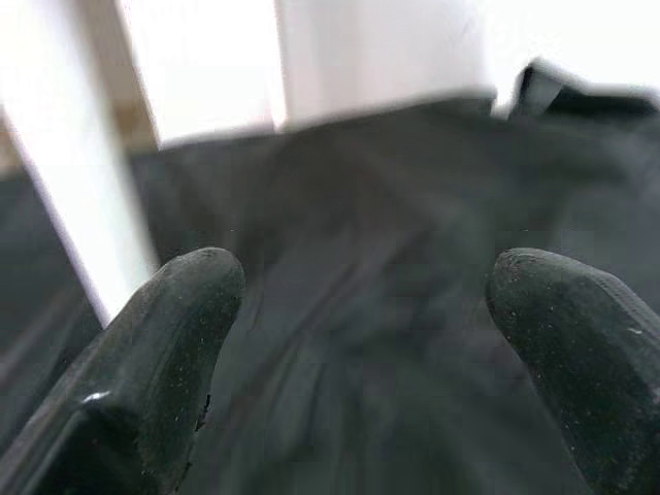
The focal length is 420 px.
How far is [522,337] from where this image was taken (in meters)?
0.088

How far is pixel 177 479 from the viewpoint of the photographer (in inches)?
2.75

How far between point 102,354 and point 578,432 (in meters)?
0.078

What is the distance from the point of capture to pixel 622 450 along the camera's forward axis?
0.061 metres

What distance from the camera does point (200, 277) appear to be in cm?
7.8

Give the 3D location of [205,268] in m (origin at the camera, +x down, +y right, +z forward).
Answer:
(0.004, -0.025, 0.082)

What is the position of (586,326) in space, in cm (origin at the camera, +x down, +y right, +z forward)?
(1.3, 4.1, 6.7)

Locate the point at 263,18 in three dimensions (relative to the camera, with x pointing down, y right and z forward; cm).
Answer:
(-30.1, -9.4, 54.9)

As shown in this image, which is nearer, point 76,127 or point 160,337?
point 160,337

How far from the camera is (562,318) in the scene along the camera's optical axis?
0.073 meters

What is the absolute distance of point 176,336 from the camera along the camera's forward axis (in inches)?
2.60

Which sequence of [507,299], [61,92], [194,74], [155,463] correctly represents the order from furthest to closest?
[194,74] > [61,92] > [507,299] > [155,463]

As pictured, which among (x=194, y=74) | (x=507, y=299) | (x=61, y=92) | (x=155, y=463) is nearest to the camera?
(x=155, y=463)

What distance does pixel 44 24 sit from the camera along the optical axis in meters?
0.141

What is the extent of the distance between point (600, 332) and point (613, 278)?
13 mm

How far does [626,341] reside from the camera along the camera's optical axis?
0.201 feet

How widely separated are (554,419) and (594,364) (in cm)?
1.8

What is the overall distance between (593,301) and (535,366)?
21mm

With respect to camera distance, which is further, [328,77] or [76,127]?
[328,77]

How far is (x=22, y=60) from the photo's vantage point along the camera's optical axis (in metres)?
0.140

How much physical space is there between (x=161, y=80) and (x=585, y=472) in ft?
2.040

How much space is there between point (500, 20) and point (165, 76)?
0.517m

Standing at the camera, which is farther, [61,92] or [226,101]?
[226,101]
